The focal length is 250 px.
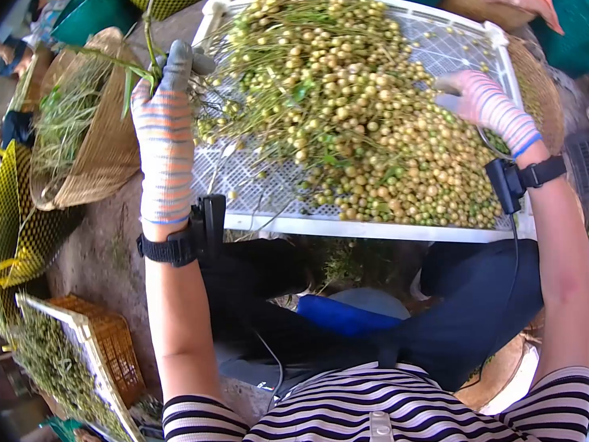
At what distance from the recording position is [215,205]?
10.24 inches

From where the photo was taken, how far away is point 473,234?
0.379 metres

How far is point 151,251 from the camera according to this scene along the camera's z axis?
19.9 centimetres

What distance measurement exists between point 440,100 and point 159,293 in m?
0.421

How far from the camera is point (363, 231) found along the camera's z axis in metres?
0.394

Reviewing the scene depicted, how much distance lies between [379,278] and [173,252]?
0.643 m

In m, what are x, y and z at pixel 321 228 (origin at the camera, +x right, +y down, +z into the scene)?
(0.045, 0.013, 0.412)

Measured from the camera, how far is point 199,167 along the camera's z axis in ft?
1.572

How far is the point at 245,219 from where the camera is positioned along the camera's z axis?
1.399 ft

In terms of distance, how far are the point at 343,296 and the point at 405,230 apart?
0.256 meters

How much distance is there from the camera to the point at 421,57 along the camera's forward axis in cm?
42.6

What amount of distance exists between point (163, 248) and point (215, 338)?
0.184 metres

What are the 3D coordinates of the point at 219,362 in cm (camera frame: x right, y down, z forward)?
(-12.6, 22.3, 33.7)

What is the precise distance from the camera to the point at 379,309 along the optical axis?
1.750 feet

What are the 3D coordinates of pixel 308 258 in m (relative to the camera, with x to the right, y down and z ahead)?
(0.036, 0.103, 0.669)

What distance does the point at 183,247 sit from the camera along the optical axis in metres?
0.211

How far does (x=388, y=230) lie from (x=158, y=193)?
0.340 meters
